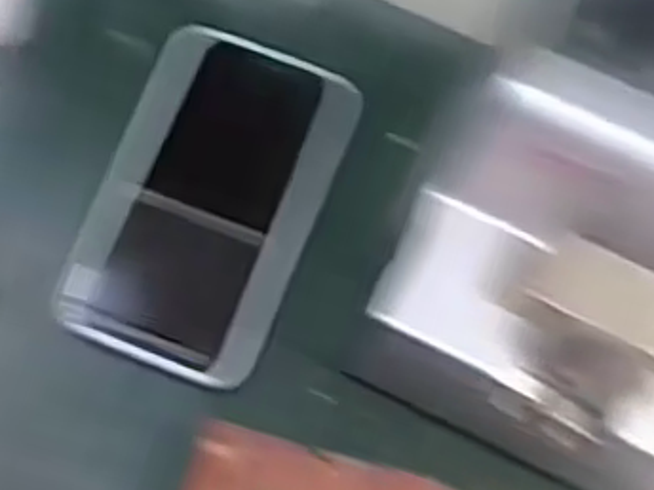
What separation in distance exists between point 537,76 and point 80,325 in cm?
20.0

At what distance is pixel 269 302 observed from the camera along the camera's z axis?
46.1cm

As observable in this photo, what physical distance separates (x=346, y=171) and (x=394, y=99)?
0.038m

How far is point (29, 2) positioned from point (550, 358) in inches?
9.82

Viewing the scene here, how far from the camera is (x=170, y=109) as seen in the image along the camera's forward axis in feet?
1.579

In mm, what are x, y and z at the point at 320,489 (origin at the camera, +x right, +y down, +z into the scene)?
(-3, 86, 412)

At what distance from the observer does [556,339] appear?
0.390 m

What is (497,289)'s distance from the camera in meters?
0.394

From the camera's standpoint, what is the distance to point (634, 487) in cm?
45.7

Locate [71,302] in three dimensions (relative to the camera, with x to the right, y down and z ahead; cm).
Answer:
(-10.1, 2.3, 44.8)

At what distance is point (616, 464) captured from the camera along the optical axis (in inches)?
18.03

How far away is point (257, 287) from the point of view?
0.462 m

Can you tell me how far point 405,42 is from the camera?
0.489 m

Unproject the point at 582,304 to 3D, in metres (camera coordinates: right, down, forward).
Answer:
(0.080, 0.019, 0.383)

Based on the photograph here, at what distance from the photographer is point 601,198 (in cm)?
39.5

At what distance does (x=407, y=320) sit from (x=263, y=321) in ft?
0.280

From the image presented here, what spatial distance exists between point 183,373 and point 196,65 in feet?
0.441

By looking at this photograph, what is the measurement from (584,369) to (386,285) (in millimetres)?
68
